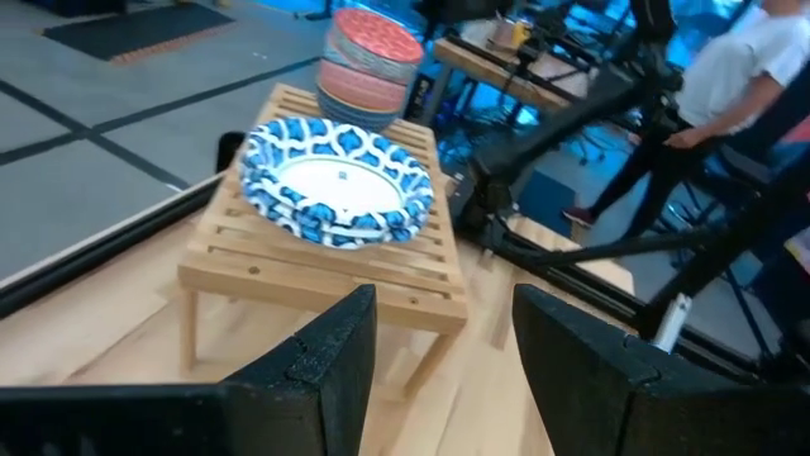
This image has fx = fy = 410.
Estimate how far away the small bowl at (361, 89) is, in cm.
52.2
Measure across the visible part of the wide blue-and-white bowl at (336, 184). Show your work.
Actual span ≈ 17.5 cm
Edges: (243, 156), (428, 212)
Apparent span = √((428 - 243)² + (212 - 156)²) = 193 px
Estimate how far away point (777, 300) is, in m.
2.883
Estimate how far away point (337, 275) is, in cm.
37.5
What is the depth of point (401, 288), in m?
0.391
